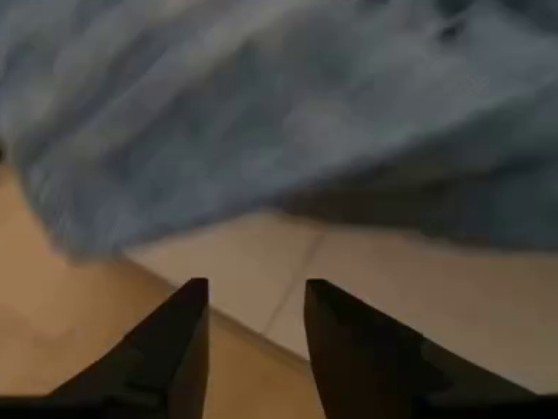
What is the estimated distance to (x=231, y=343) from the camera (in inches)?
10.86

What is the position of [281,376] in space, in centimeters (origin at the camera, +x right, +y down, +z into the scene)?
(0.1, 9.6, 26.7)

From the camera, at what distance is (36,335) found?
251mm

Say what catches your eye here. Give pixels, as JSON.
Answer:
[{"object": "blurred blue garment", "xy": [329, 89]}]

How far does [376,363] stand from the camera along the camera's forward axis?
0.235 ft

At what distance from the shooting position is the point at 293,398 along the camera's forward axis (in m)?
0.262

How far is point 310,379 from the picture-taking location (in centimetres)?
27.0

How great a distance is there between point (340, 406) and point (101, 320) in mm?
218

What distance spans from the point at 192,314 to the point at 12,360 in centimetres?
21.5

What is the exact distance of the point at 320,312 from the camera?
0.094 meters

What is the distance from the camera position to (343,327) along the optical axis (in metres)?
0.083

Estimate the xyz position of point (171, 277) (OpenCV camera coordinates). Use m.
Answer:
(-0.067, 0.042, 0.282)

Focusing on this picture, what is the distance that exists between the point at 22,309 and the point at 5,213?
0.237 feet

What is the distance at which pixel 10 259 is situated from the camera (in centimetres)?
27.3
